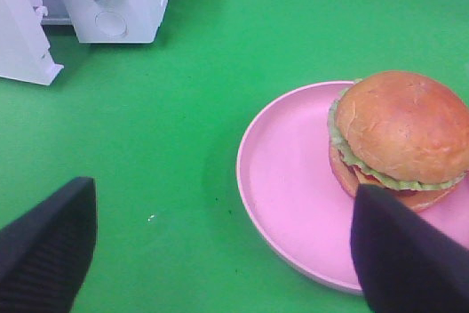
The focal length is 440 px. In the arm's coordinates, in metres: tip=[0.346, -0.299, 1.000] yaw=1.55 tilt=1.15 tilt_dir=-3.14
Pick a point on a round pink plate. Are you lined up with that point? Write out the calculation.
Round pink plate: at (286, 183)
Where the gripper would land, going straight down: below the picture
Offset right in the picture ≈ 0.047 m
Offset up in the picture ≈ 0.164 m
Picture right, in the arm's axes = (cos(yaw), sin(yaw)) = (cos(1.55), sin(1.55)) = (0.021, 1.000)
Picture up, in the arm's axes = (-sin(yaw), cos(yaw)) = (-1.000, 0.021)
Move = offset right · picture right + offset up · picture up = 0.047 · (0.021, 1.000) + 0.164 · (-1.000, 0.021) = (-0.163, 0.050) m
New position = tip + move = (0.346, -0.299) + (-0.163, 0.050) = (0.183, -0.249) m
Length of the move = √((-0.163)² + 0.050²) = 0.170 m
Lined up (within 0.02 m)? 0.170 ≥ 0.02, so no
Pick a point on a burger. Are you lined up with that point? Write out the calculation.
Burger: at (406, 128)
Where the gripper would land, going straight down: below the picture
Offset right in the picture ≈ 0.126 m
Offset up in the picture ≈ 0.148 m
Picture right, in the arm's axes = (cos(yaw), sin(yaw)) = (cos(1.55), sin(1.55)) = (0.021, 1.000)
Picture up, in the arm's axes = (-sin(yaw), cos(yaw)) = (-1.000, 0.021)
Move = offset right · picture right + offset up · picture up = 0.126 · (0.021, 1.000) + 0.148 · (-1.000, 0.021) = (-0.145, 0.129) m
New position = tip + move = (0.346, -0.299) + (-0.145, 0.129) = (0.201, -0.170) m
Length of the move = √((-0.145)² + 0.129²) = 0.194 m
Lined up (within 0.02 m)? 0.194 ≥ 0.02, so no
